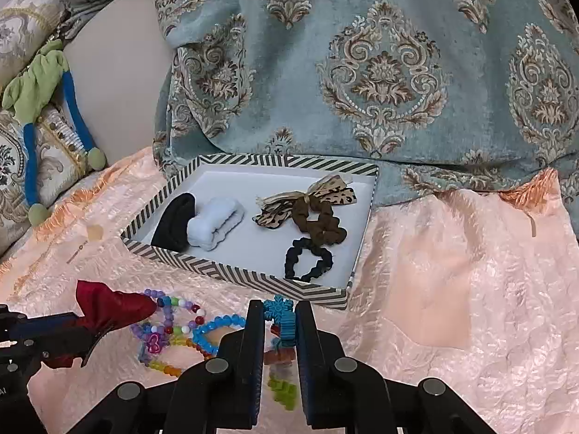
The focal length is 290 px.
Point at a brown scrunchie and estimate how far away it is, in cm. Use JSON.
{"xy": [323, 231], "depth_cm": 33.6}
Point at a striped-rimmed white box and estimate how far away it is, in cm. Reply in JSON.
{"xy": [251, 256], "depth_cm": 35.3}
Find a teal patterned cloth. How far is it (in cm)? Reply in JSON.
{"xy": [411, 40], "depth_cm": 32.9}
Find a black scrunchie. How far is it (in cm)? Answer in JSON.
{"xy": [302, 243], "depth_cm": 34.0}
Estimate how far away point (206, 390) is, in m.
0.067
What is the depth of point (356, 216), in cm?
37.1
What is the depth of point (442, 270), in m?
0.286
